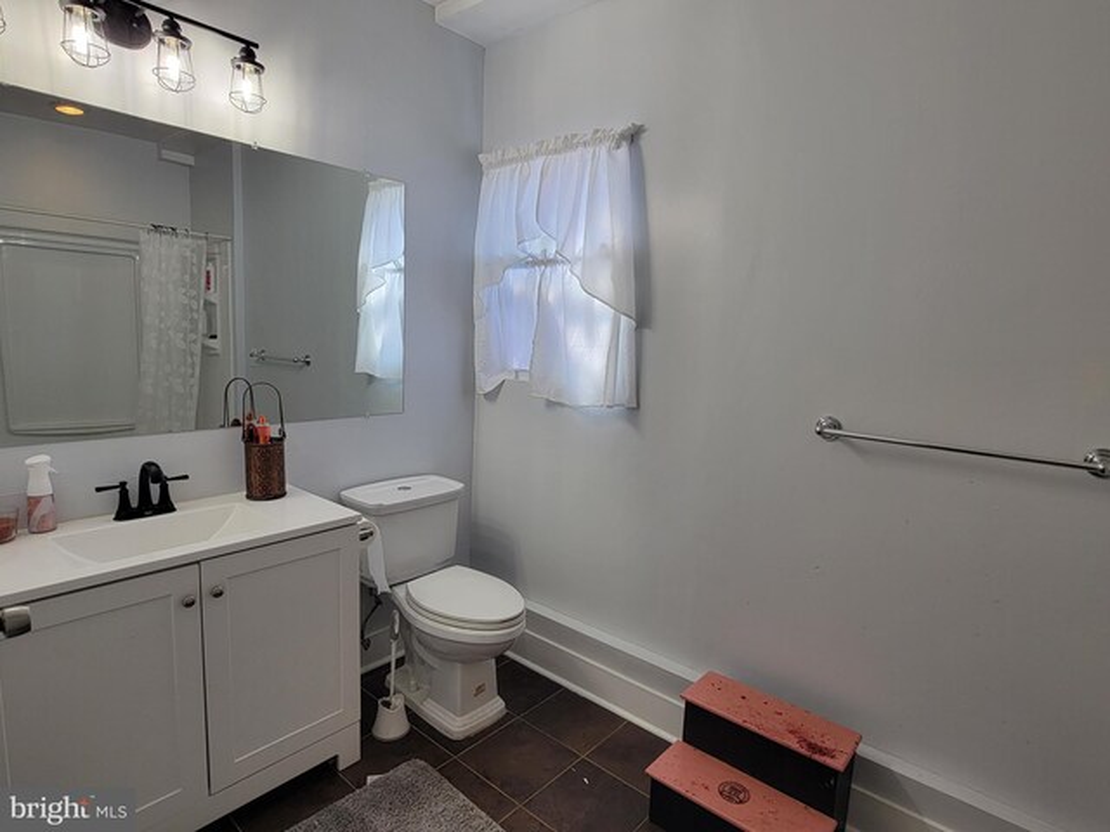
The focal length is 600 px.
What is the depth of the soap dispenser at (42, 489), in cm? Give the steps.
Opposite edges: (38, 454), (42, 533)
Real span ≈ 19.4 cm
Span in pixels = √((42 − 38)² + (533 − 454)²) = 79 px
Distance = focal length × real span ÷ span in pixels = 600 × 19.4 ÷ 79 = 147.3 cm
